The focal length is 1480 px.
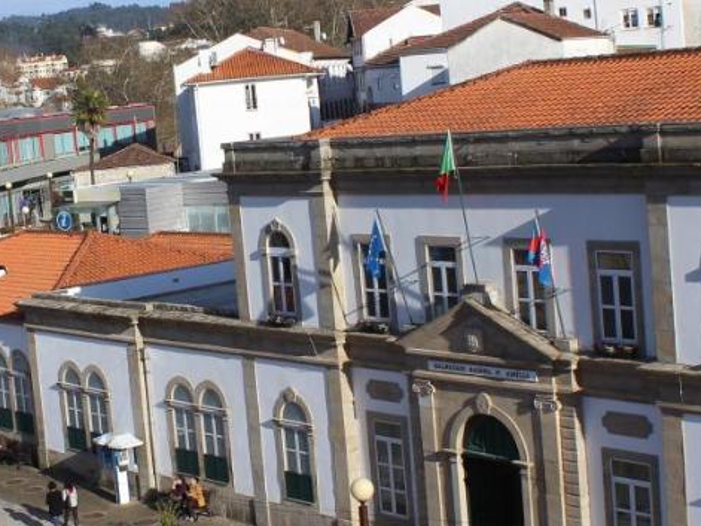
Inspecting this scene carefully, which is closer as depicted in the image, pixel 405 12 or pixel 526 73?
pixel 526 73

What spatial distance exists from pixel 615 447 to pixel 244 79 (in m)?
45.5

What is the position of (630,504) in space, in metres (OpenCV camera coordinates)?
(4.31, 3.75, 24.06)

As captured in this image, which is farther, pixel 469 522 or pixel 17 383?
pixel 17 383

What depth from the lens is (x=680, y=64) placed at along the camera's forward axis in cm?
2607

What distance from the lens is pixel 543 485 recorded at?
81.3 feet

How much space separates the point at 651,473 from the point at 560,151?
5.14 m

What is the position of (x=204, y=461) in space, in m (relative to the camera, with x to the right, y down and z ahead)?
(-3.09, 4.18, 31.34)

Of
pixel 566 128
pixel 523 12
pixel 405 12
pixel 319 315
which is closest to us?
pixel 566 128

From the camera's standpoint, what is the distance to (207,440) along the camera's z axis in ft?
102

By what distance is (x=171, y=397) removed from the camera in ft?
104

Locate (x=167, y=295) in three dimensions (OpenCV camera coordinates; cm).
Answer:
(-438, 79, 3535)

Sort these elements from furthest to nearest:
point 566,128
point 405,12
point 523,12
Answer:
point 405,12 > point 523,12 > point 566,128

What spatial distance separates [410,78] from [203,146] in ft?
46.4

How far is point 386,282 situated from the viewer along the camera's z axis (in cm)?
2728

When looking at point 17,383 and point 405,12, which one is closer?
point 17,383

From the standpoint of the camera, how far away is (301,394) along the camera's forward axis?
28820 millimetres

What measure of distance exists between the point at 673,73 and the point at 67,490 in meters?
14.7

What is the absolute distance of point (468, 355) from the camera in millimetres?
25433

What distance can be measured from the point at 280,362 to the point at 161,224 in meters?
15.8

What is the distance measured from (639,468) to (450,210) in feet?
17.4

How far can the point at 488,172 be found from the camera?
25011 millimetres

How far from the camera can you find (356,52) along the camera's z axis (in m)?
74.1
